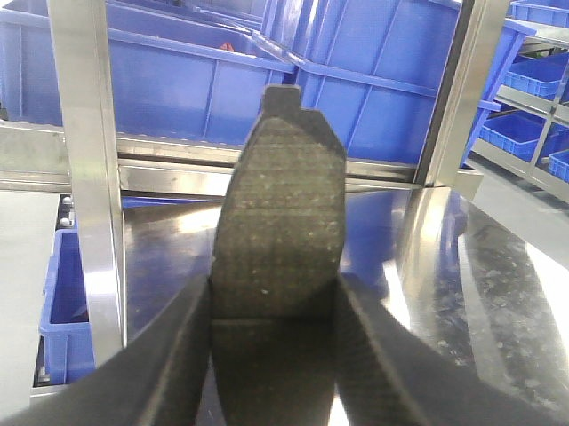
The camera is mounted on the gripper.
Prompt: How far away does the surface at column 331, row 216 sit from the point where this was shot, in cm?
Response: approx. 11.2 cm

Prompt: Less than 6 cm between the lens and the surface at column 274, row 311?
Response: no

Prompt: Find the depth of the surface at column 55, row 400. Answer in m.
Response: approx. 0.064 m

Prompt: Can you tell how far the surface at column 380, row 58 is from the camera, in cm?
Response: approx. 79.4 cm

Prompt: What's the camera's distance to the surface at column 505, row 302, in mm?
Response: approx. 552 mm

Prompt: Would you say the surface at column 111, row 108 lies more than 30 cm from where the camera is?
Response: yes

